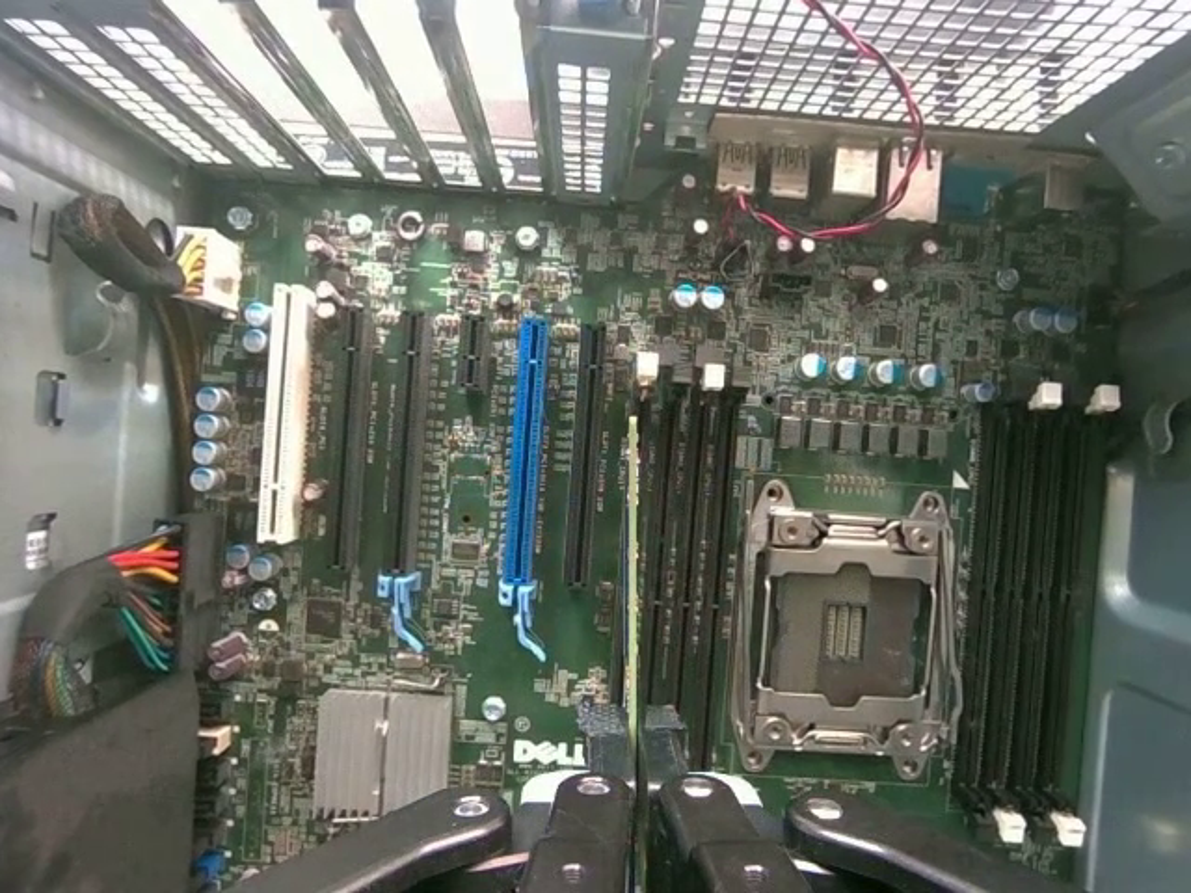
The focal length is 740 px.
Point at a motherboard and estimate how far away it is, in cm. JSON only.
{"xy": [460, 559], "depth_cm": 25.4}
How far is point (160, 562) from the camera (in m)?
0.22
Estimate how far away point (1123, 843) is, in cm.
24.1
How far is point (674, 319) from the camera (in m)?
0.26
